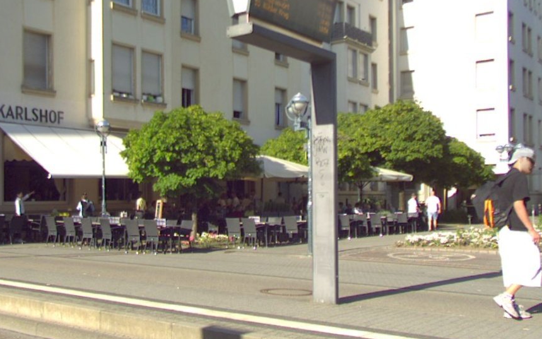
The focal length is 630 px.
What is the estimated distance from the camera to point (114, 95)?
77.9 ft

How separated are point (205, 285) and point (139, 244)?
10638mm

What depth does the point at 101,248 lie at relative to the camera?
715 inches

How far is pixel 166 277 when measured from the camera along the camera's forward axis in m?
9.93

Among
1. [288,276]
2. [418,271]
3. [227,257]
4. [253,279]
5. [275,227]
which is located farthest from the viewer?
[275,227]

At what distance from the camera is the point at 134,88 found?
24732 mm

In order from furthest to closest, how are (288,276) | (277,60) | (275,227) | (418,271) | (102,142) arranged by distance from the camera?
1. (277,60)
2. (102,142)
3. (275,227)
4. (418,271)
5. (288,276)

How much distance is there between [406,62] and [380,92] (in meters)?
3.94

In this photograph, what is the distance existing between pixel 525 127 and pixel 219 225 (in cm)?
3461

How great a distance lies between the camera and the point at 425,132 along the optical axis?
31.3 m

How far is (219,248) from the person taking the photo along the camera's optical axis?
18.8 m

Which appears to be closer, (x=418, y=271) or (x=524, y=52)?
(x=418, y=271)

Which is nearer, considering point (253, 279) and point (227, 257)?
point (253, 279)

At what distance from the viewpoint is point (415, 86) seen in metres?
49.0

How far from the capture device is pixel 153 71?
25.8m

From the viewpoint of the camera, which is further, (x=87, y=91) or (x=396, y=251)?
(x=87, y=91)

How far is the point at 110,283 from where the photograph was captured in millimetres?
8934

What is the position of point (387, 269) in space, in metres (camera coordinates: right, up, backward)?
(2.22, -1.91, -12.72)

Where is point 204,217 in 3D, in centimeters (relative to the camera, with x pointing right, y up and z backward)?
(-244, -168, -2268)

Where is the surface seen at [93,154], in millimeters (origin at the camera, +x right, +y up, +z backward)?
(-6248, 496, -21511)

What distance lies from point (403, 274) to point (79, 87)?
15934 mm

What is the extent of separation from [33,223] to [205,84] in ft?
41.9

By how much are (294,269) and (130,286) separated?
4492 millimetres
